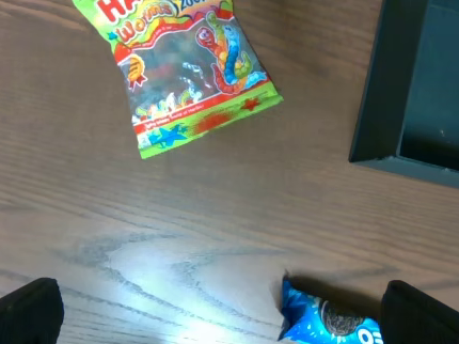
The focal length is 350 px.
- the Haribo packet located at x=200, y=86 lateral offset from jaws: 1.6 cm left.
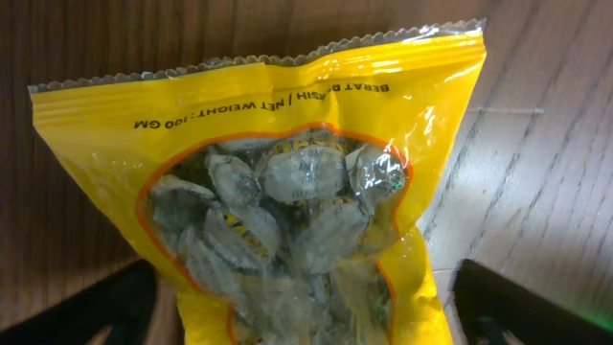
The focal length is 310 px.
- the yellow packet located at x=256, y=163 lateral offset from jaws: 1.2 cm left.
